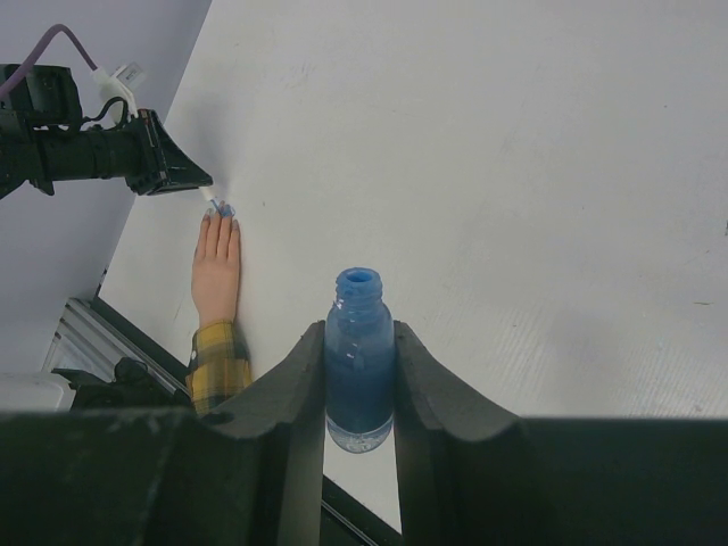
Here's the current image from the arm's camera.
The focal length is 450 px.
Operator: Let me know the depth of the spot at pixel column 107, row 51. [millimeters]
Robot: Somewhere near 730 mm.
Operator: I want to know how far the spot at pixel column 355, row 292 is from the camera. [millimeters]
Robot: Roughly 112 mm from the viewpoint.
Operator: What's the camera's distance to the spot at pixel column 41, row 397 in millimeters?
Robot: Its depth is about 523 mm.
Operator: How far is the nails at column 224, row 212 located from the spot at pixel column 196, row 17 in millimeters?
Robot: approx 439 mm
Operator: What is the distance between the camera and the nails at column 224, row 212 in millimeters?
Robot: I'd estimate 665 mm.
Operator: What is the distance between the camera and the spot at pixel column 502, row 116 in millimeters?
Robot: Close to 493 mm.
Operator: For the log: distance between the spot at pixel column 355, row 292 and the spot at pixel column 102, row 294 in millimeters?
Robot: It's about 831 mm.
